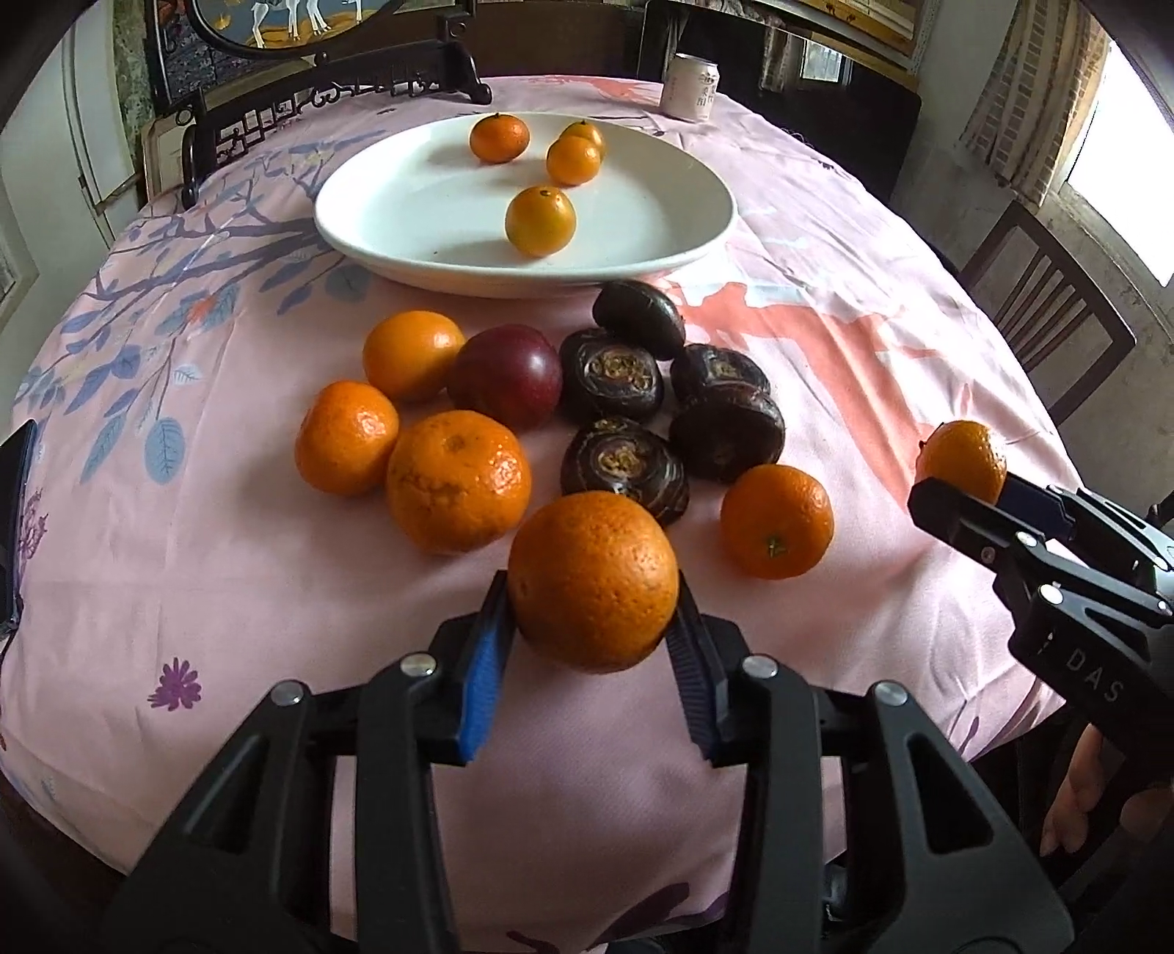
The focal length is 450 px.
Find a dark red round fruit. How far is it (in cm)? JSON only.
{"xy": [507, 376], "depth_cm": 14.3}
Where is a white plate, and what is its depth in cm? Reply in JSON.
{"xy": [412, 227], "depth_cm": 22.5}
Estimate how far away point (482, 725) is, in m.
0.074
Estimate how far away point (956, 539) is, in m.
0.108
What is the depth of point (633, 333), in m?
0.172
